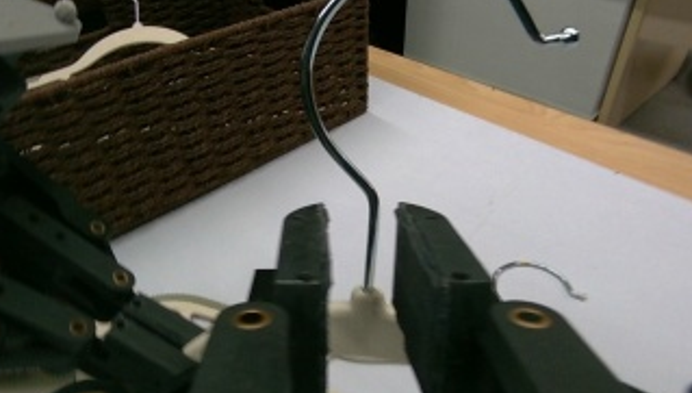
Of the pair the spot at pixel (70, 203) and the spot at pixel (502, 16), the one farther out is the spot at pixel (502, 16).
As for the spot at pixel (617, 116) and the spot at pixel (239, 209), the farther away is the spot at pixel (617, 116).
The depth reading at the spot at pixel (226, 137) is 37 cm.
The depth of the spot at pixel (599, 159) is 43 cm.
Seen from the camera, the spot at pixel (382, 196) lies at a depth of 37 cm.
